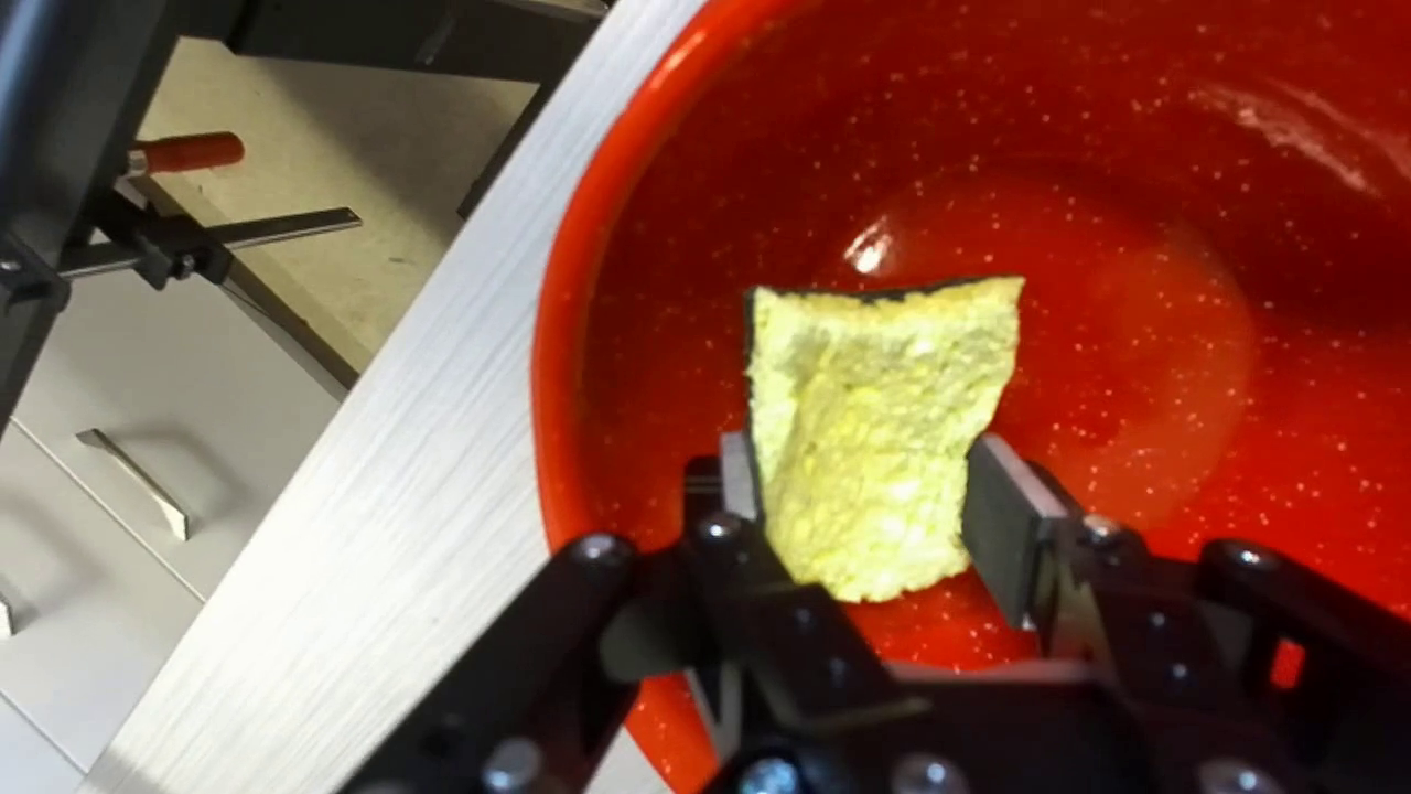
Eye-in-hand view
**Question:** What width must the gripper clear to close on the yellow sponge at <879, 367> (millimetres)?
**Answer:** 46 mm

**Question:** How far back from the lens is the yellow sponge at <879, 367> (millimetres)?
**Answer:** 154 mm

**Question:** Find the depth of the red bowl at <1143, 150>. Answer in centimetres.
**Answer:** 14.8 cm

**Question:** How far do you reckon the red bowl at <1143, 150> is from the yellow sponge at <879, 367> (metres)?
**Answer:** 0.062 m

